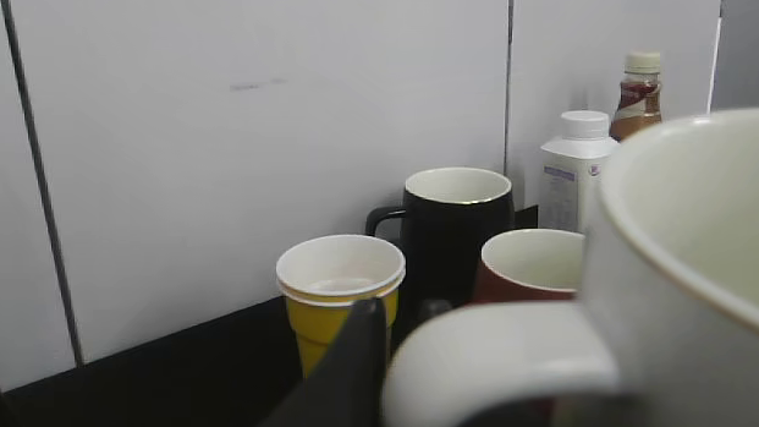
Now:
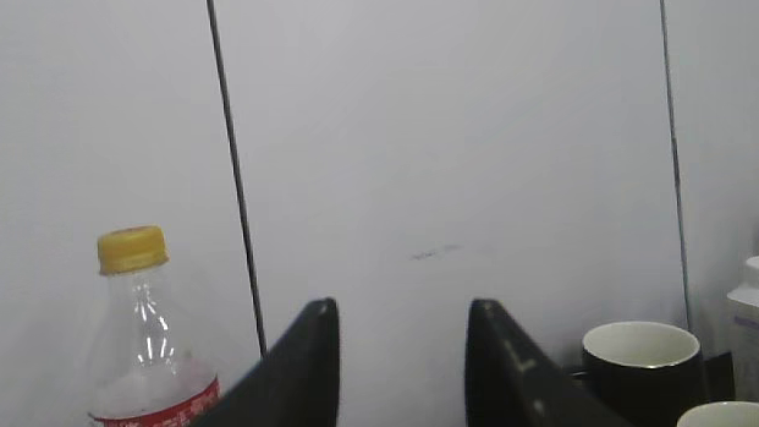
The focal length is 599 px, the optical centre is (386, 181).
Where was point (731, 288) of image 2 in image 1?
[545, 140]
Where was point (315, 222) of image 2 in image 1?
[102, 25]
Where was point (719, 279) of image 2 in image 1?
[535, 137]
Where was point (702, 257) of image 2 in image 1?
[523, 115]
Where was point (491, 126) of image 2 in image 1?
out of view
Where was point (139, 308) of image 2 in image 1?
out of view
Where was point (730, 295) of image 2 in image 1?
[543, 147]
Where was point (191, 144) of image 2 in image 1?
out of view
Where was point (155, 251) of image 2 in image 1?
out of view
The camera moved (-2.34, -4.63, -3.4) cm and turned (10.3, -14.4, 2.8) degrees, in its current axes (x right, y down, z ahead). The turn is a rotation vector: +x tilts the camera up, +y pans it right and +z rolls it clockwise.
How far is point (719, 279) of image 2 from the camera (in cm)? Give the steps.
Match in image 1: (535, 137)
Lens distortion: small
Corrected for the turn = (535, 137) rotated by (-10.3, 14.4, -2.8) degrees = (710, 235)
Parallax in y = 235 - 279 = -44 px
Pixels from centre = 235 - 181 = 54 px
Depth = (focal length × move down - pixels from centre × move ahead) / parallax = (599 × (-4.63) - 54 × (-3.4)) / (-44) = (-2773.37 - (-183.6)) / (-44) = -2589.77 / (-44) = 58.9 cm
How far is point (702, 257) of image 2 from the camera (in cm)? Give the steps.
Match in image 1: (523, 115)
Lens distortion: small
Corrected for the turn = (523, 115) rotated by (-10.3, 14.4, -2.8) degrees = (693, 211)
Parallax in y = 211 - 257 = -46 px
Pixels from centre = 211 - 181 = 30 px
Depth = (focal length × move down - pixels from centre × move ahead) / parallax = (599 × (-4.63) - 30 × (-3.4)) / (-46) = (-2773.37 - (-102)) / (-46) = -2671.37 / (-46) = 58.1 cm
